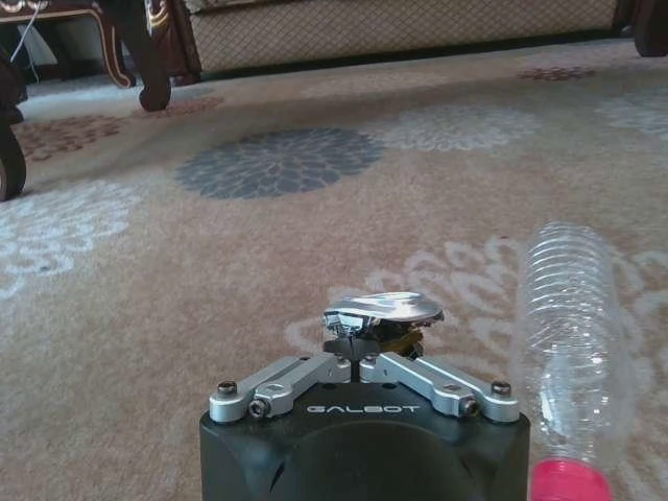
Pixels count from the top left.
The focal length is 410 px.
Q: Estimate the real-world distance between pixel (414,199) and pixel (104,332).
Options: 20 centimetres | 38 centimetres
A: 38 centimetres
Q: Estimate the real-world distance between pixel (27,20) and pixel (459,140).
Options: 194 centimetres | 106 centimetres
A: 194 centimetres
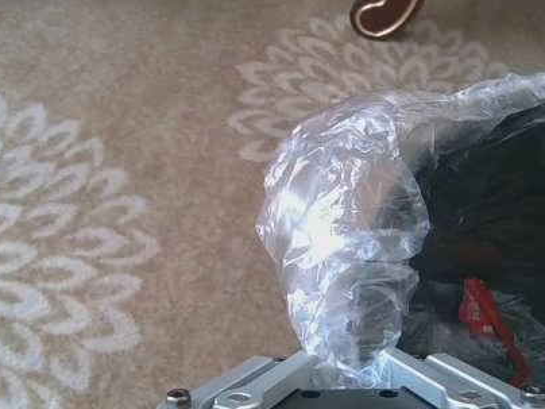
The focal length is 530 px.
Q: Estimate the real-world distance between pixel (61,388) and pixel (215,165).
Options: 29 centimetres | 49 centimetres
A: 29 centimetres
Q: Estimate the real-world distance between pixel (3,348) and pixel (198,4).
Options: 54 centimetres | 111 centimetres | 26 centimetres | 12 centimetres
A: 54 centimetres
